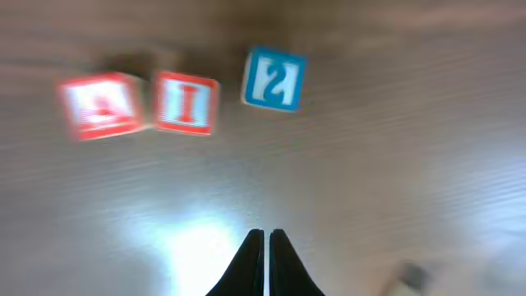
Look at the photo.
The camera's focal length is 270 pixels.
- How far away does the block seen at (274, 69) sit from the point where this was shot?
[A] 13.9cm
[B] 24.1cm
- A
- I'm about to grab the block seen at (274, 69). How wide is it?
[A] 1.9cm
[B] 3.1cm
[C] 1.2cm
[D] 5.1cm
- B
